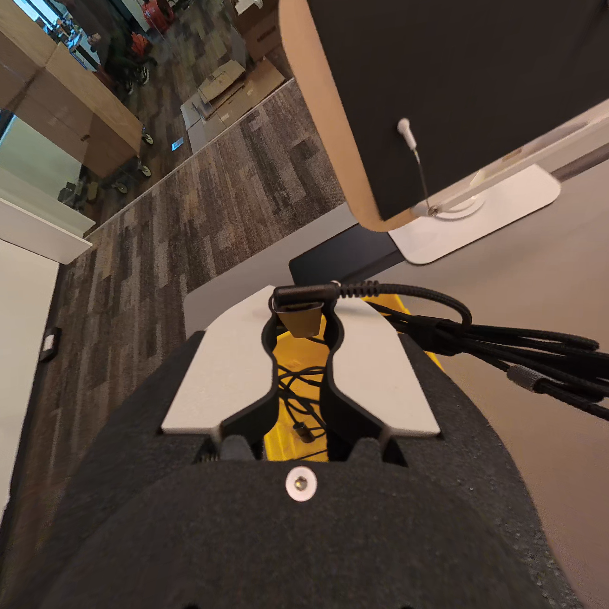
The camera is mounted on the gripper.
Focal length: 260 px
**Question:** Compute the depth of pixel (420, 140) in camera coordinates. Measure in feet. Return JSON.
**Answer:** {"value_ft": 0.8}

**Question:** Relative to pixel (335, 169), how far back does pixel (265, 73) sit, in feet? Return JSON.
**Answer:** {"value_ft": 7.0}

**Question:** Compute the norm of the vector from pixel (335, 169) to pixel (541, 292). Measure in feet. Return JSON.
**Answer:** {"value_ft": 1.0}

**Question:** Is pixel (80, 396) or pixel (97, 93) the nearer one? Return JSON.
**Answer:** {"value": "pixel (80, 396)"}

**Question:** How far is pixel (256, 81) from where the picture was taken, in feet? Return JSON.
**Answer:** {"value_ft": 7.9}

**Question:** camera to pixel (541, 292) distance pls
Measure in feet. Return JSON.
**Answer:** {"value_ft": 1.1}

